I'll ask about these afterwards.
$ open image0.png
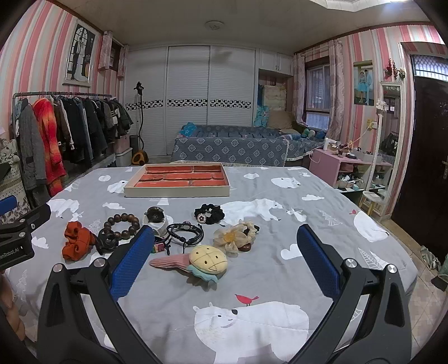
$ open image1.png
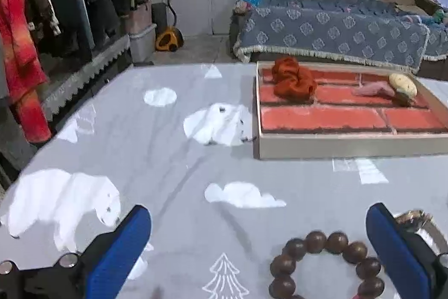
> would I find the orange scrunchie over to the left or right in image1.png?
right
